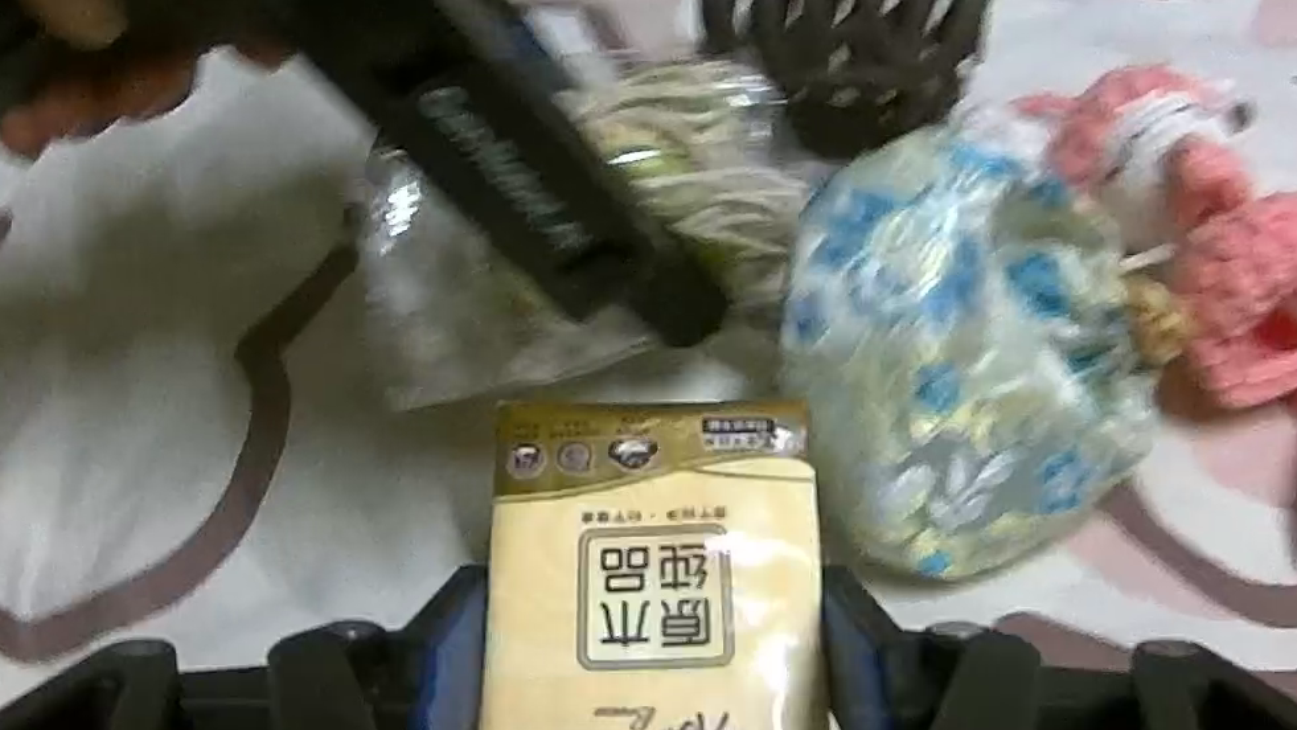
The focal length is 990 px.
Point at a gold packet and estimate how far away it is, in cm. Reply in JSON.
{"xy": [651, 700], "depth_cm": 12.1}
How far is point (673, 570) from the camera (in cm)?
12.9
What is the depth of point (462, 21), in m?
0.115
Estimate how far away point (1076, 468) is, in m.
0.193
